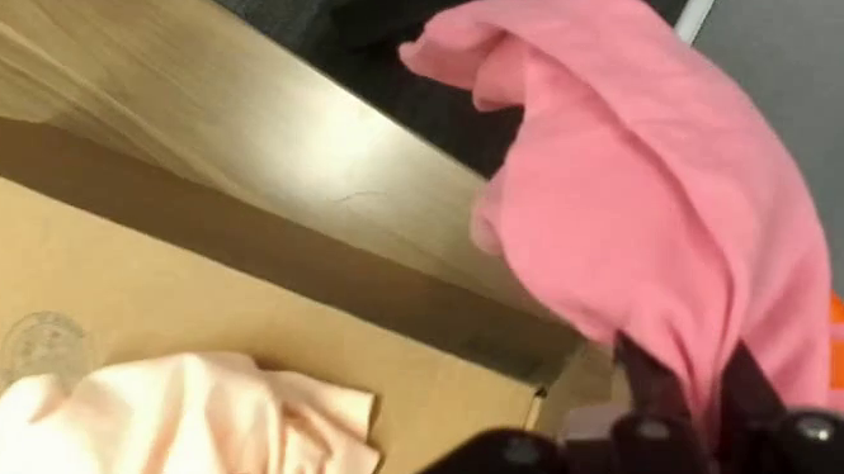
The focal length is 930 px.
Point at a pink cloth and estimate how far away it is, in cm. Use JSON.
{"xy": [628, 184], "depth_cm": 17.3}
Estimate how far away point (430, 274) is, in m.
0.69
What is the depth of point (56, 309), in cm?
45.1
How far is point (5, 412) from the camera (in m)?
0.40
